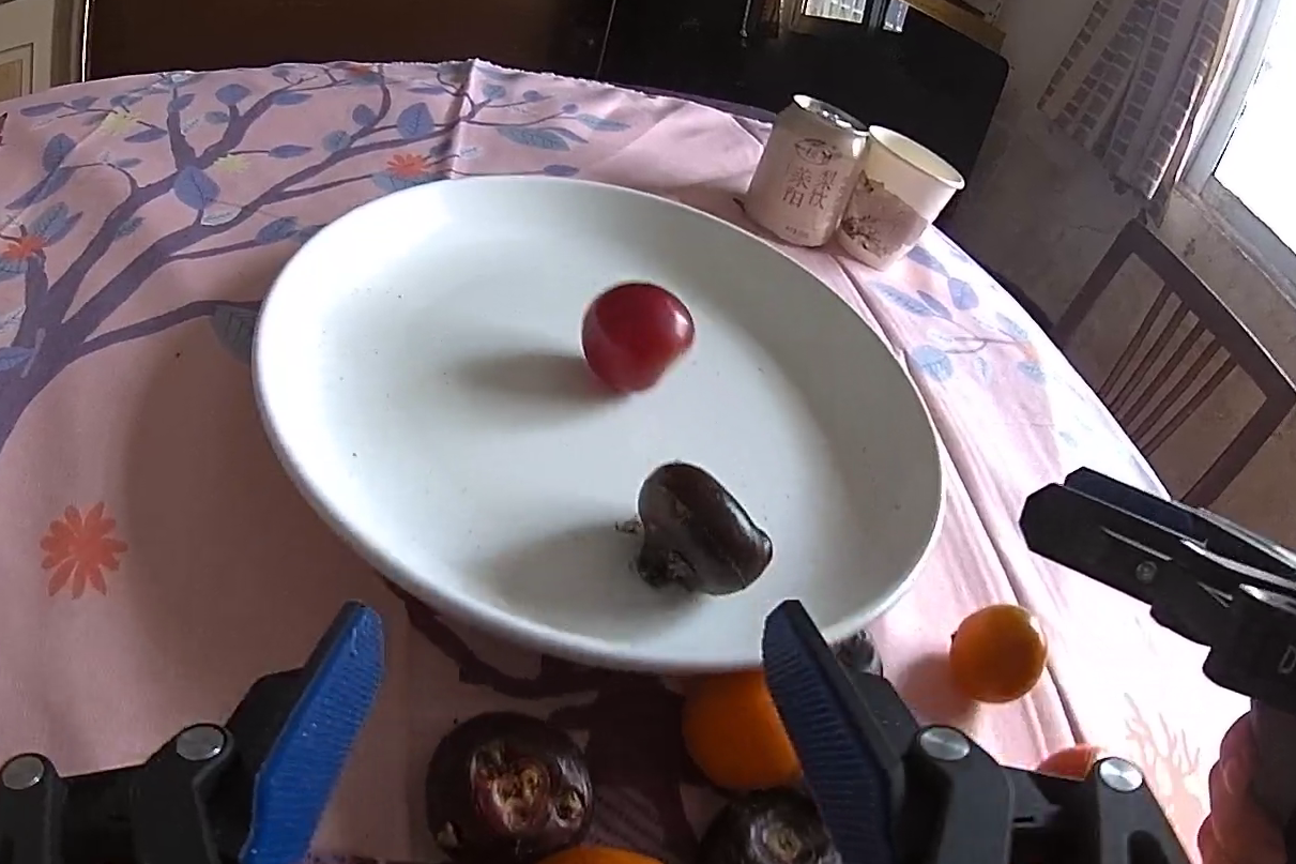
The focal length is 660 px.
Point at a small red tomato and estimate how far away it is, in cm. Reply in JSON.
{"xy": [635, 333], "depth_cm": 23.0}
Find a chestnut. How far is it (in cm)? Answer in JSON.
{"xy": [700, 536], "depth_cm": 17.2}
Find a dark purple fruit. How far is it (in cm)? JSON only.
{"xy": [504, 783], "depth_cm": 13.6}
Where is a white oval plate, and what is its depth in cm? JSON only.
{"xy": [432, 406], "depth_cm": 23.0}
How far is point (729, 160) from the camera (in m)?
0.477
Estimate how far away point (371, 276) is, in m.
0.258
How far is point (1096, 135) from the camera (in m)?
0.945
